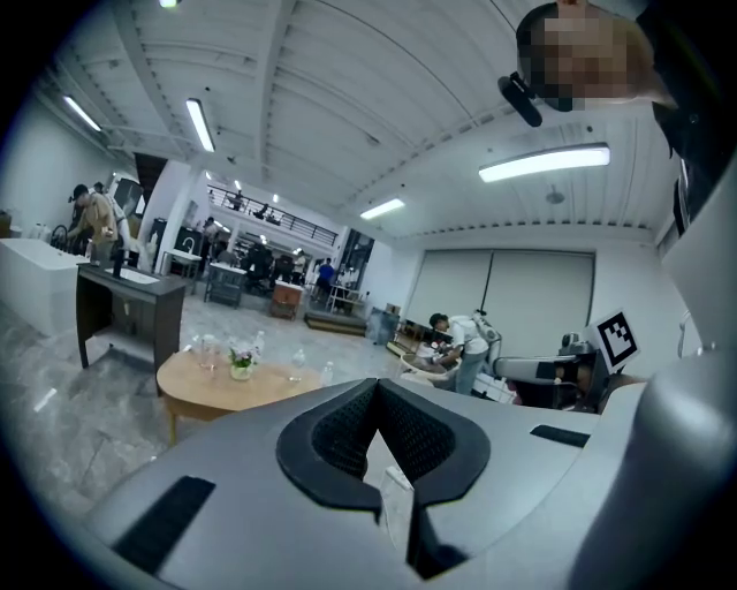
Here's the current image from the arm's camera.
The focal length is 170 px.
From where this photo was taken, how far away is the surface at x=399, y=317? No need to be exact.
~13 feet
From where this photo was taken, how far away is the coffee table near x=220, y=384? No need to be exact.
~2 feet
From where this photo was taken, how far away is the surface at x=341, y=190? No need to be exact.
~10 feet
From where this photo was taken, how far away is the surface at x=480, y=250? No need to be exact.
~10 feet
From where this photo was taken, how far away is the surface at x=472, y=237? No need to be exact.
~10 feet
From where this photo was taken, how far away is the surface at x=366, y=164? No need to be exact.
~7 feet
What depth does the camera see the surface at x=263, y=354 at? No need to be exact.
~6 feet
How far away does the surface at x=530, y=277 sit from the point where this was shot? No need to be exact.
~7 feet
